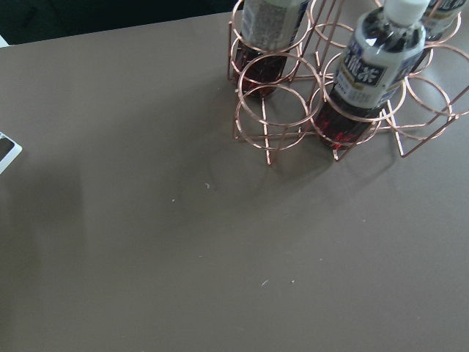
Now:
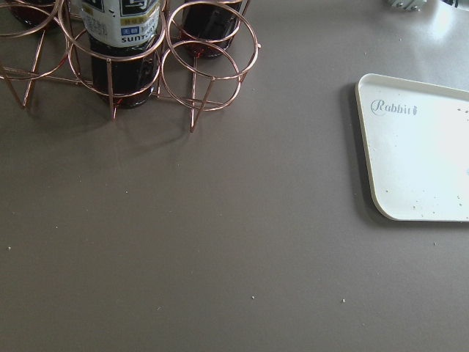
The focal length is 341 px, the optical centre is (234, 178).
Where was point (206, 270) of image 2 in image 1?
[450, 278]
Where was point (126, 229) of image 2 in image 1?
[375, 252]
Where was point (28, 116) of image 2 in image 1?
[273, 172]
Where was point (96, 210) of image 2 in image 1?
[347, 239]
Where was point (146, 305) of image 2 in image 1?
[410, 315]
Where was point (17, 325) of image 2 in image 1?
[319, 342]
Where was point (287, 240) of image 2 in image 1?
out of view
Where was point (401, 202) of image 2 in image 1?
out of view
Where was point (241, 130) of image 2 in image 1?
[442, 145]
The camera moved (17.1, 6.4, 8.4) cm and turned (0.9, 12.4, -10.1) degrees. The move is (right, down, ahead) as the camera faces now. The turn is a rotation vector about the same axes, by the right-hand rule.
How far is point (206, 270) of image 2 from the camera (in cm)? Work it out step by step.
Match in image 1: (450, 278)
Lens distortion: small
Without the rotation = (450, 278) rotated by (-0.9, -12.4, 10.1) degrees = (340, 301)
Shift in x = 340 - 206 = 134 px
Pixels from centre = 340 - 234 = 106 px
Depth = (focal length * move right - pixels from centre * move ahead) / shift = (341 * 17.1 - 106 * 8.4) / 134 = (5831.1 - 890.4) / 134 = 4940.7 / 134 = 36.9 cm
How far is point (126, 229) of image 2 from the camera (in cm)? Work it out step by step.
Match in image 1: (375, 252)
Lens distortion: small
Without the rotation = (375, 252) rotated by (-0.9, -12.4, 10.1) degrees = (281, 269)
Shift in x = 281 - 126 = 155 px
Pixels from centre = 281 - 234 = 47 px
Depth = (focal length * move right - pixels from centre * move ahead) / shift = (341 * 17.1 - 47 * 8.4) / 155 = (5831.1 - 394.8) / 155 = 5436.3 / 155 = 35.1 cm
